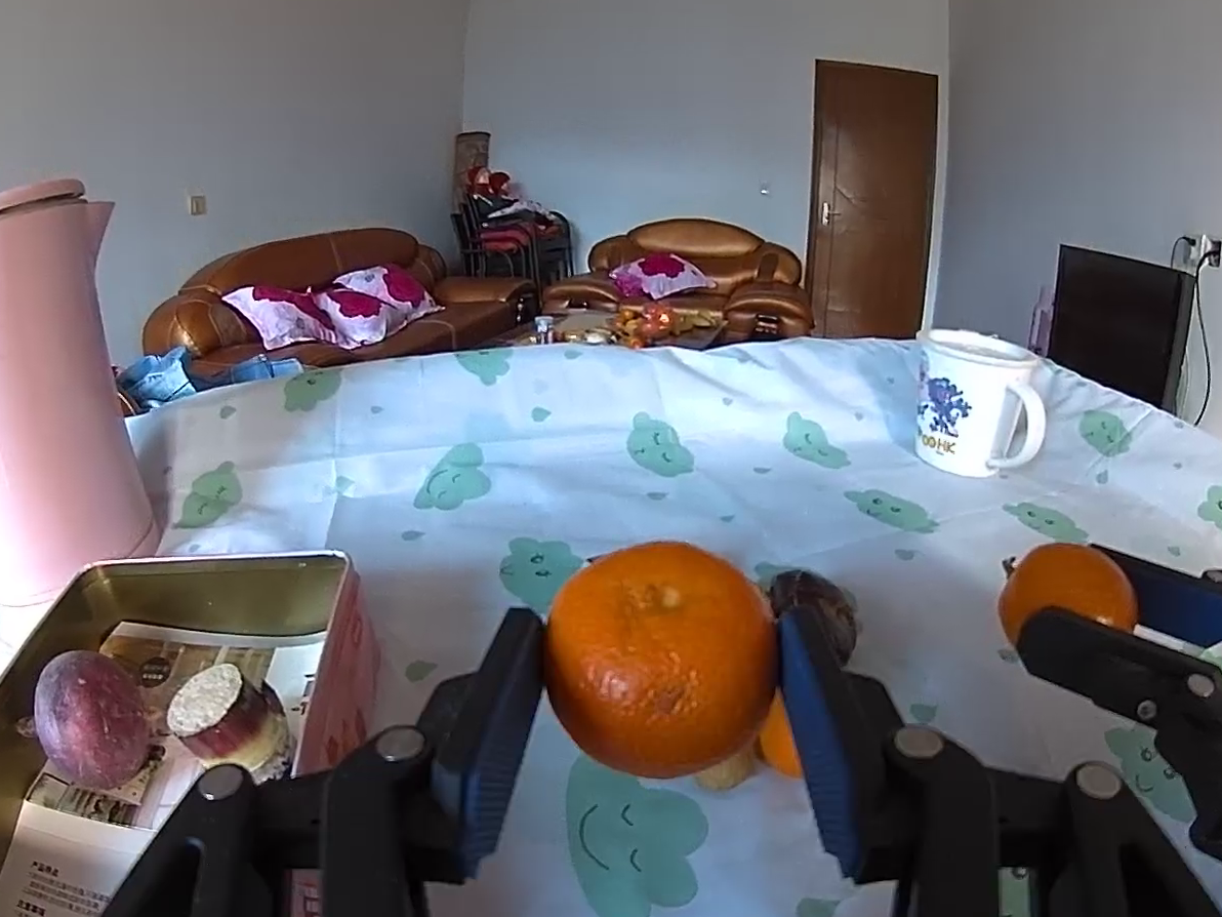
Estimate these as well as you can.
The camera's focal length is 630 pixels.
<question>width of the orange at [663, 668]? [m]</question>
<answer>Around 0.042m across.</answer>
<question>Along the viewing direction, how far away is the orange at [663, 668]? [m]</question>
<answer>0.102m, roughly.</answer>
